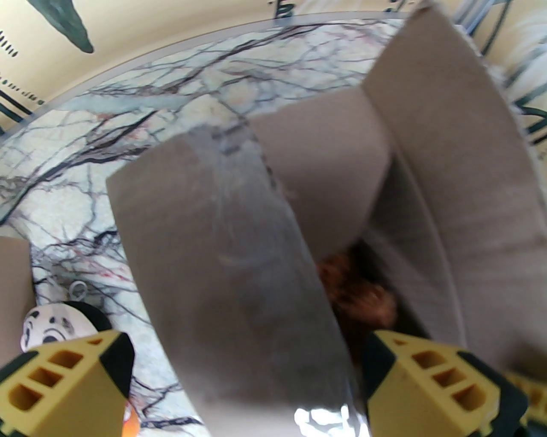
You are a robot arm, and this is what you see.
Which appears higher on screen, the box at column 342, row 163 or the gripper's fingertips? the box at column 342, row 163
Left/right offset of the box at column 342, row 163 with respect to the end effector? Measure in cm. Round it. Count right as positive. 4
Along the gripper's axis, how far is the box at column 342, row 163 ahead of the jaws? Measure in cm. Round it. 4
